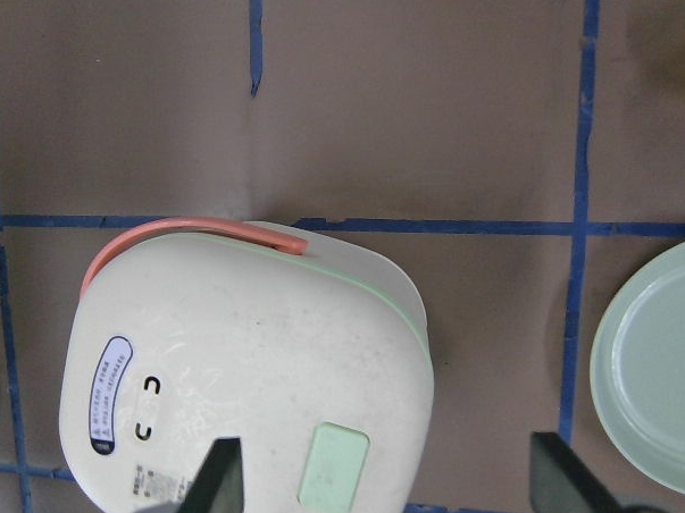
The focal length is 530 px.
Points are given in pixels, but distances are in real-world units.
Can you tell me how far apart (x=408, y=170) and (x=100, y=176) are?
0.256m

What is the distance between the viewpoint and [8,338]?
48.0 cm

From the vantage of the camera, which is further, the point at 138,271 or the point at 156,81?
the point at 156,81

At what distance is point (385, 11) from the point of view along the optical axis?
1.259 ft

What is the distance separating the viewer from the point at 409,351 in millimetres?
246

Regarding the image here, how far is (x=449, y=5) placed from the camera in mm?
376

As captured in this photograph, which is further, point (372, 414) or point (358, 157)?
point (358, 157)

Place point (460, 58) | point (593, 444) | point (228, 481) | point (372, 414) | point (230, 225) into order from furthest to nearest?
point (593, 444), point (460, 58), point (230, 225), point (372, 414), point (228, 481)

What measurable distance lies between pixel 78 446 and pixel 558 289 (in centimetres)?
32.9

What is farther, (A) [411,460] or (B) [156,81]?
(B) [156,81]

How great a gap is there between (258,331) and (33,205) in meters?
0.321

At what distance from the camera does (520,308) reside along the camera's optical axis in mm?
399

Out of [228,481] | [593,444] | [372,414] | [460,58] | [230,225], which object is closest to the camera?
[228,481]

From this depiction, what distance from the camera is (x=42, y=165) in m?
0.448

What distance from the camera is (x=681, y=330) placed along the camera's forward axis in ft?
1.225

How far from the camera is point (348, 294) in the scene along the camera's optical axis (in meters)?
0.249

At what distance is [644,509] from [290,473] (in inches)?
6.81

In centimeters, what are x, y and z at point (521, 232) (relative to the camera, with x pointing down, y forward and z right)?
(-1.8, 39.0, 13.4)

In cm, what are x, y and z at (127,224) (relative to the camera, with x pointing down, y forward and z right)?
(-2.7, 44.3, -18.0)

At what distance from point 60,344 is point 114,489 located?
0.822 feet

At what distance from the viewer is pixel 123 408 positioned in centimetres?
25.8

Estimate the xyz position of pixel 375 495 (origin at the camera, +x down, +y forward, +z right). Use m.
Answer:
(0.113, 0.247, 0.016)
